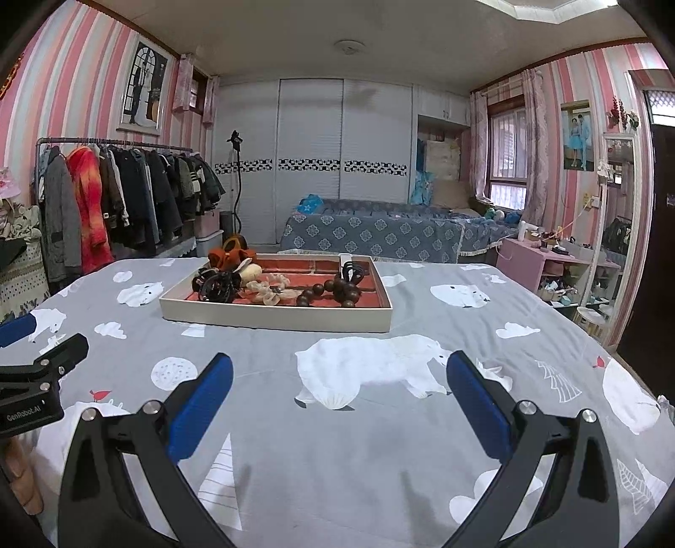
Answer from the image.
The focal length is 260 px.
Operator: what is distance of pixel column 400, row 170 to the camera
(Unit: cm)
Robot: The camera is 342.5 centimetres from pixel column 400, row 170.
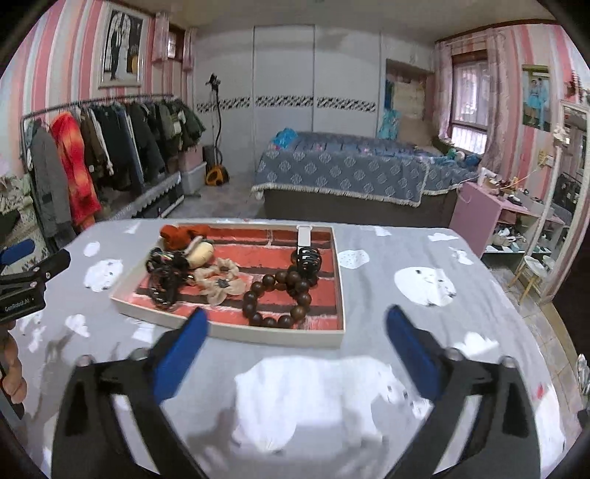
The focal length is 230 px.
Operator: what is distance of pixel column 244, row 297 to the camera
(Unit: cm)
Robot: The camera is 29.1 centimetres from pixel column 244, row 297.
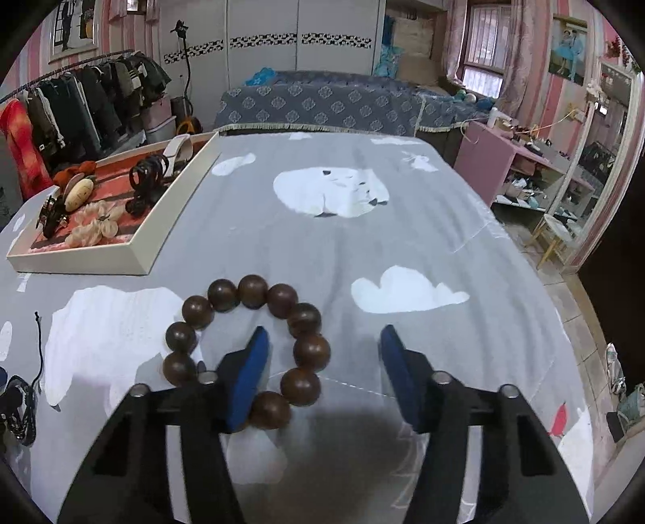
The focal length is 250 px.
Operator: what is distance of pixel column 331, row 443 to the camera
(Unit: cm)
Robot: The camera is 9.3 centimetres from pixel column 331, row 443.
